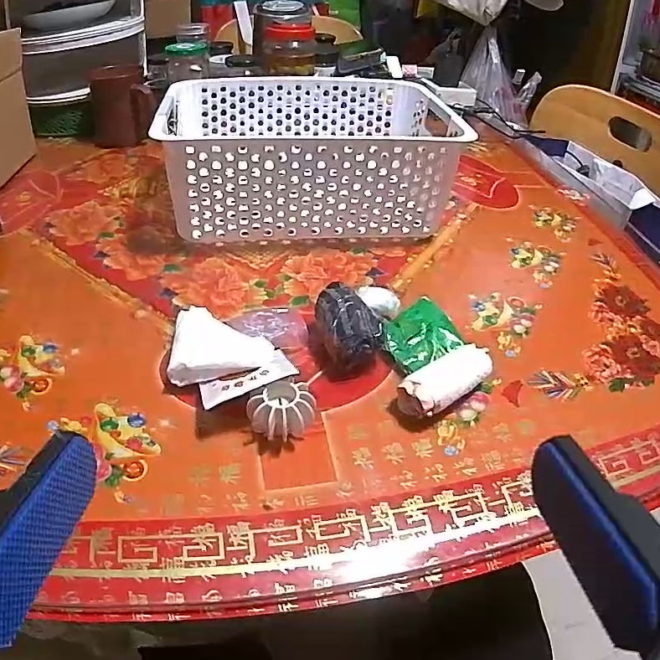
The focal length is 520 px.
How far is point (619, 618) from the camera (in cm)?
6.3
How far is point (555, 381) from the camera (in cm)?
38.7
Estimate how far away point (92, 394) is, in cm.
35.3
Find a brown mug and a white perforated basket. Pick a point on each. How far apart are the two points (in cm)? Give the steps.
Brown mug: pixel (120, 95), depth ≈ 67.3 cm
White perforated basket: pixel (292, 160), depth ≈ 44.4 cm
Offset across the image ≈ 31.0 cm
Depth offset = 67.3 − 44.4 = 22.9 cm
Total distance = √(offset across the image² + depth offset²) = √(31.0² + 22.9²) = 38.5 cm
